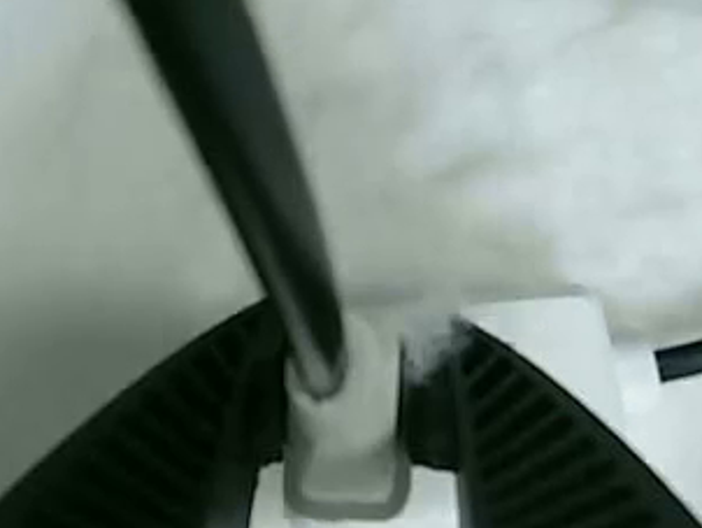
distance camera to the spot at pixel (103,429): 11 centimetres.
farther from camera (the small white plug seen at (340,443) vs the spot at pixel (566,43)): The spot at pixel (566,43).
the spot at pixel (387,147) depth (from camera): 16 centimetres.
